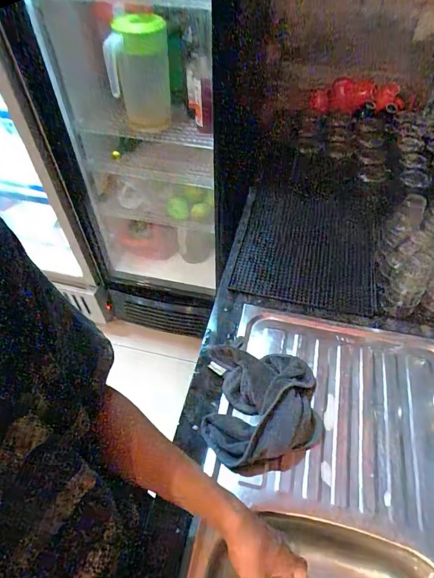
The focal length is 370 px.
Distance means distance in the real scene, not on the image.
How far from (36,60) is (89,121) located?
197 mm

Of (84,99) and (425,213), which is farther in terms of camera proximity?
(84,99)

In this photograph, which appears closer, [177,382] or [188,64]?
[188,64]

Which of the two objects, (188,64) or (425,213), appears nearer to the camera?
(425,213)

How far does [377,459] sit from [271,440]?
16.9 cm

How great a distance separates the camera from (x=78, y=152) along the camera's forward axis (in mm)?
1123

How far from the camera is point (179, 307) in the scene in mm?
1537

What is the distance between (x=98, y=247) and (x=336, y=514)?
113.3cm

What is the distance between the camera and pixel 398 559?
0.535 m

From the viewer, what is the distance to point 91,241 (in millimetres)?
1327

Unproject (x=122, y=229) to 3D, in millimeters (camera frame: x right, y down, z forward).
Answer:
(-356, -222, 1392)

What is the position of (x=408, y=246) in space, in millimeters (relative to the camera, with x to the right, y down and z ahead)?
(363, -80, 700)

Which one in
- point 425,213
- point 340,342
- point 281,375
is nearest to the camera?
point 281,375

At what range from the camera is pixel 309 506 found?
0.516 m

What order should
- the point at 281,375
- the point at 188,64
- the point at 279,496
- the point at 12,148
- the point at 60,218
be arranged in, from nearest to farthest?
the point at 279,496
the point at 281,375
the point at 188,64
the point at 12,148
the point at 60,218

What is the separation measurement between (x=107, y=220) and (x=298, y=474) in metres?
1.119

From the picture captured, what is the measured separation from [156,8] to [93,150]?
1.397 ft

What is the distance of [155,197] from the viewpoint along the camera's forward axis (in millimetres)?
1254

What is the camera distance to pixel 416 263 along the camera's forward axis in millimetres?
674

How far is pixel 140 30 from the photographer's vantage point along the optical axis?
0.870m

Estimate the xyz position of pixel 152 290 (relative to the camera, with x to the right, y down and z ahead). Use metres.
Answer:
(-0.268, 0.007, 1.518)

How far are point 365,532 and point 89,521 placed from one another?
1.202 feet

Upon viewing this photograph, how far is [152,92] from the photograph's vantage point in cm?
96.6
